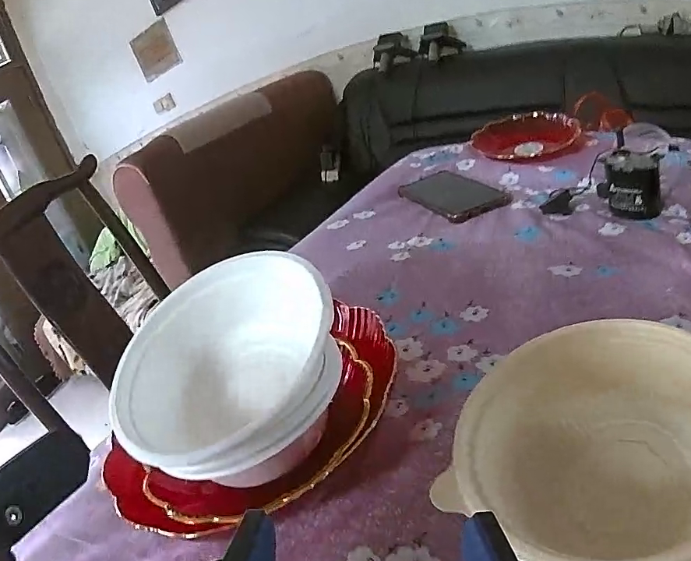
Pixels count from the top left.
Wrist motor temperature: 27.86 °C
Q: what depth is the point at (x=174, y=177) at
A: It's roughly 1.34 metres from the lens.
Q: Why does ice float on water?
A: Ice floats because it is less dense than liquid water.
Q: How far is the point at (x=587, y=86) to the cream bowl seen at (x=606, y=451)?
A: About 1.41 metres apart.
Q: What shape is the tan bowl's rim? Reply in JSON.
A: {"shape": "round"}
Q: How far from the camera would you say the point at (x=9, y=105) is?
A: Approximately 2.54 metres.
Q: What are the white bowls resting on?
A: The white bowls are resting on red plates with gold edges.
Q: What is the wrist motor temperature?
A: 27.86 °C
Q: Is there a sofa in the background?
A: Yes, there is a dark sofa behind the table.
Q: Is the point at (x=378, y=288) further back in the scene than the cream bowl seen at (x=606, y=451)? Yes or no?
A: yes
